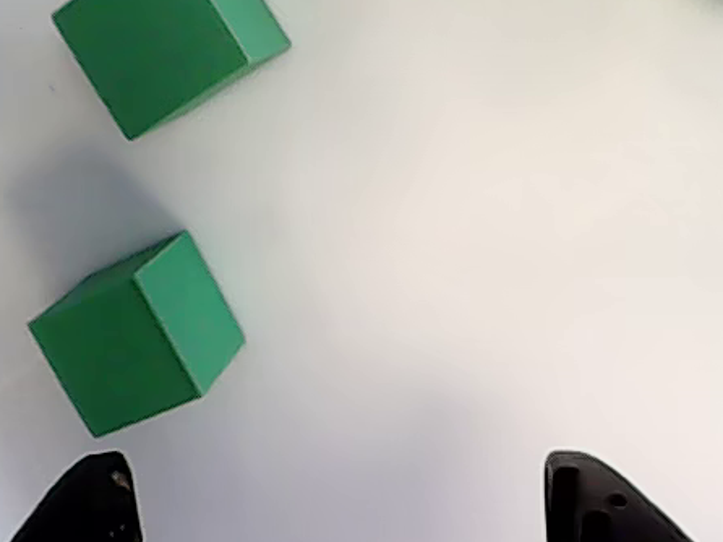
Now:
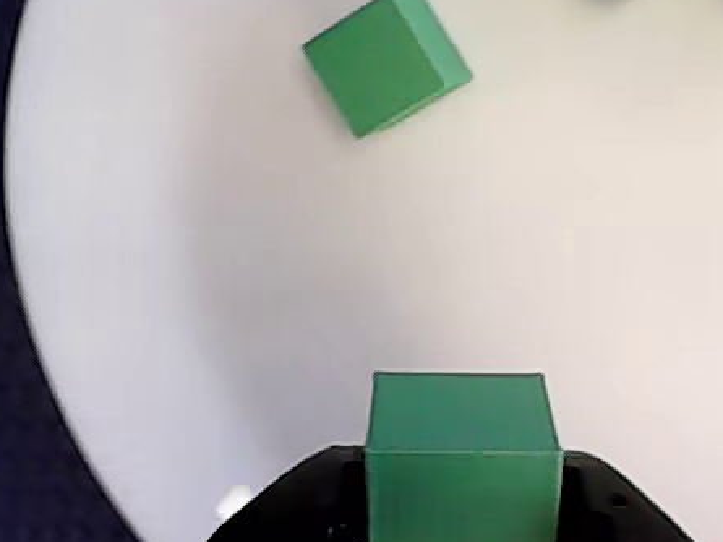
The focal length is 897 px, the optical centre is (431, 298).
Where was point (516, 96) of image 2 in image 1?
[348, 65]
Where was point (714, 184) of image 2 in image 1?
[618, 172]
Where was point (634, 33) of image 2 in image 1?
out of view
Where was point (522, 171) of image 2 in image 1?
[359, 163]
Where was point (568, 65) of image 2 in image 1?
[417, 21]
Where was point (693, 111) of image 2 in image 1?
[588, 76]
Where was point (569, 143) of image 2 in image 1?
[421, 124]
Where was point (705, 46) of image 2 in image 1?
out of view
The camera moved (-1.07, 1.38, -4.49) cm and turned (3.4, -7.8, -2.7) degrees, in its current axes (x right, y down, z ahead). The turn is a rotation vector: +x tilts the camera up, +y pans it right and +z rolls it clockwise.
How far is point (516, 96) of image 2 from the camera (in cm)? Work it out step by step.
Same point in image 1: (348, 65)
Lens distortion: too large to triangulate
Depth by eye ~ 18.4 cm
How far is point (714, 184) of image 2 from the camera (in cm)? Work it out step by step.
Same point in image 1: (618, 172)
Lens distortion: too large to triangulate
Depth by eye ~ 17.7 cm
